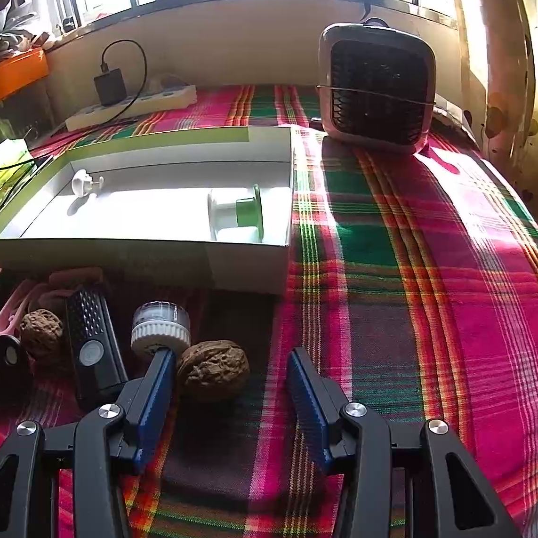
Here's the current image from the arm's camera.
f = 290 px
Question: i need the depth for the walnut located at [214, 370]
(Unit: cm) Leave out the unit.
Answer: 11

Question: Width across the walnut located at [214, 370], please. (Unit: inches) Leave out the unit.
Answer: 1

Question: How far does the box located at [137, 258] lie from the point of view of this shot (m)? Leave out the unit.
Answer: 0.15

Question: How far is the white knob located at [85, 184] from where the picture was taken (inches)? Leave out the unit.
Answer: 9

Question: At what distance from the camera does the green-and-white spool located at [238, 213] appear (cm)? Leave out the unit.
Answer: 16

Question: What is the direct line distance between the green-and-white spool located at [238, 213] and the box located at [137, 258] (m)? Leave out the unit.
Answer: 0.06

